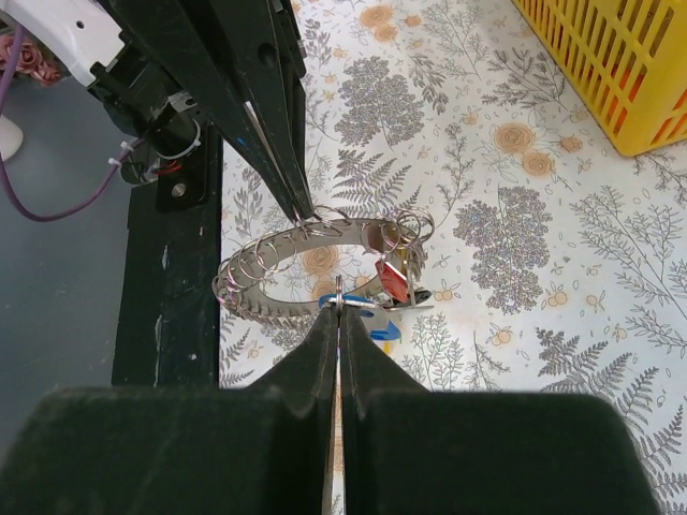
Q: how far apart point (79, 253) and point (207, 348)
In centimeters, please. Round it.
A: 24
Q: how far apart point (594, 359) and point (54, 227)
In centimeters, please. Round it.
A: 65
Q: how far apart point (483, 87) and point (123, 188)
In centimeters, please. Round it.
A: 47
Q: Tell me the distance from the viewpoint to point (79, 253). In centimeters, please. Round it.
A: 53
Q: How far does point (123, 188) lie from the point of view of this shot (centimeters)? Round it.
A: 56
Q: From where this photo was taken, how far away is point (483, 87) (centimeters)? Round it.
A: 48
